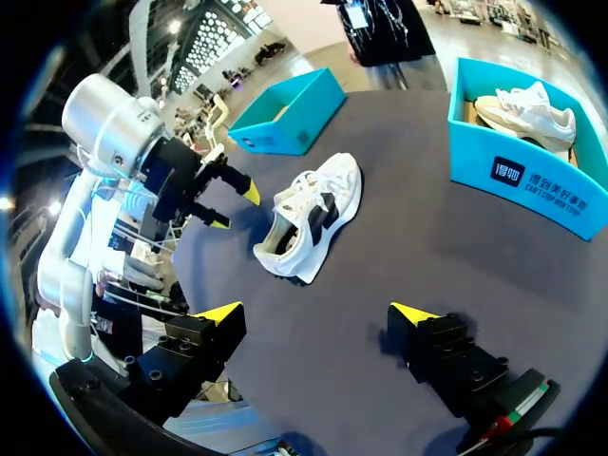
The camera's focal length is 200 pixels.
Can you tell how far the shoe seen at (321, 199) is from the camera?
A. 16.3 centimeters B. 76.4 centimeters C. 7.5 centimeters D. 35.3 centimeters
D
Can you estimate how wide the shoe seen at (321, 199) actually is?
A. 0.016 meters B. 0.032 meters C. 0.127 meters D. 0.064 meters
C
